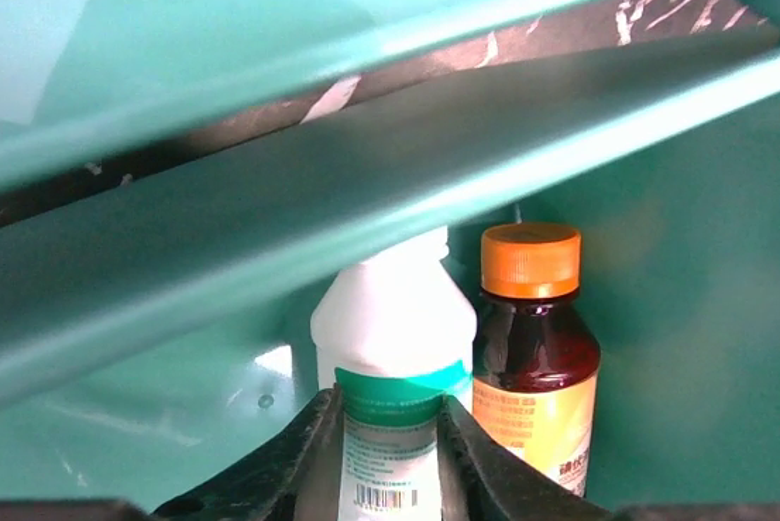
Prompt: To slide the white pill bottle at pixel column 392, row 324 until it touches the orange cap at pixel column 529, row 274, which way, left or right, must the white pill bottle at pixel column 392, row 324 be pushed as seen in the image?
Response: right

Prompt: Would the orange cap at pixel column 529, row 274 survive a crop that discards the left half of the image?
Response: yes

